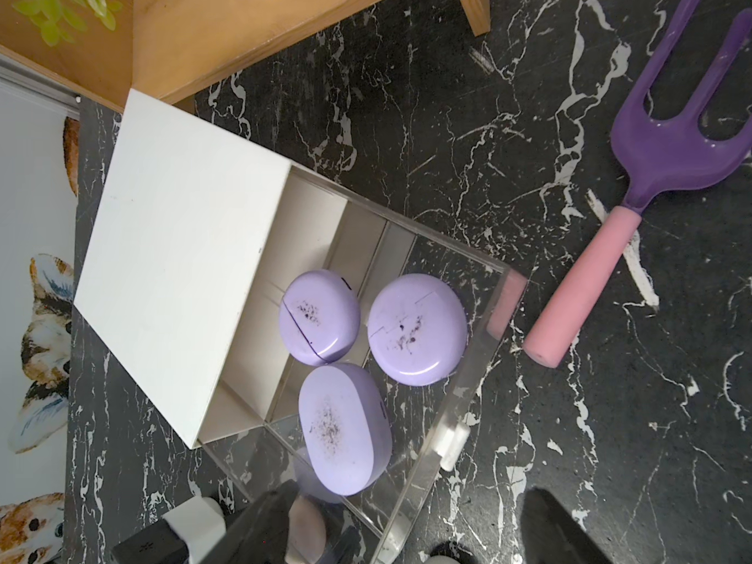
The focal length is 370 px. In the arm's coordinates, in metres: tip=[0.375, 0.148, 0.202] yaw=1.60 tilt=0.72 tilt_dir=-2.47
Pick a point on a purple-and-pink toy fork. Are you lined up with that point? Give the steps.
Purple-and-pink toy fork: at (669, 159)
Going straight down, the gripper lands at: (531, 399)
Offset right in the picture ≈ 0.084 m
Offset up in the picture ≈ 0.140 m
Picture right, in the arm's axes = (cos(yaw), sin(yaw)) = (cos(1.60), sin(1.60)) = (-0.029, 1.000)
Picture up, in the arm's axes = (-sin(yaw), cos(yaw)) = (-1.000, -0.029)
Move = offset right × picture right + offset up × picture up = 0.084 × (-0.029, 1.000) + 0.140 × (-1.000, -0.029) = (-0.142, 0.080) m
Target = tip + move = (0.375, 0.148) + (-0.142, 0.080) = (0.233, 0.228) m
Distance to move = √((-0.142)² + 0.080²) = 0.163 m
Lined up (within 0.02 m)? 0.163 ≥ 0.02, so no
